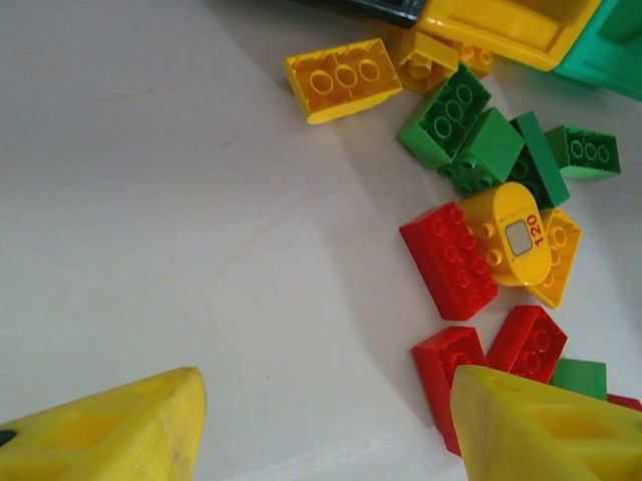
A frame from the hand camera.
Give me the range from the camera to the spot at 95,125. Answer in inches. 6.9
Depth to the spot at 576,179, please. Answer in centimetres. 31.5
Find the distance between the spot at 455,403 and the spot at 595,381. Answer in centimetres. 21.3
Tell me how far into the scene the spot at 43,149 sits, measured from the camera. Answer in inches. 6.5
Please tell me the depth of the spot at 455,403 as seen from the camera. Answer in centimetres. 9.2
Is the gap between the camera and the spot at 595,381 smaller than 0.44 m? Yes.
